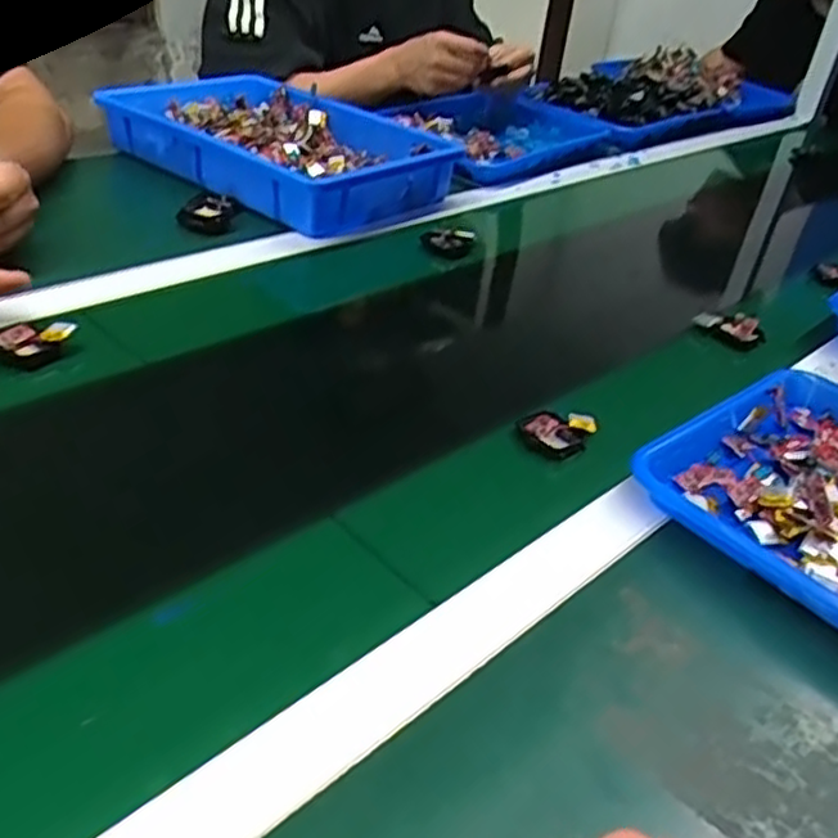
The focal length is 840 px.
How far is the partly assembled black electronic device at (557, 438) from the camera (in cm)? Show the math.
Opposite edges: (516, 427), (595, 433)
Actual size ≈ 5.7 cm
Size in the image = √((595 − 516)² + (433 − 427)²) = 79 px
Depth = focal length × actual size / size in the image = 840 × 5.7 / 79 = 60.6 cm
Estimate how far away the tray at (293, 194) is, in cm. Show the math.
Opposite edges: (94, 93), (434, 206)
Actual size ≈ 41.8 cm
Size in the image = √((434 − 94)² + (206 − 93)²) = 358 px
Depth = focal length × actual size / size in the image = 840 × 41.8 / 358 = 98.1 cm
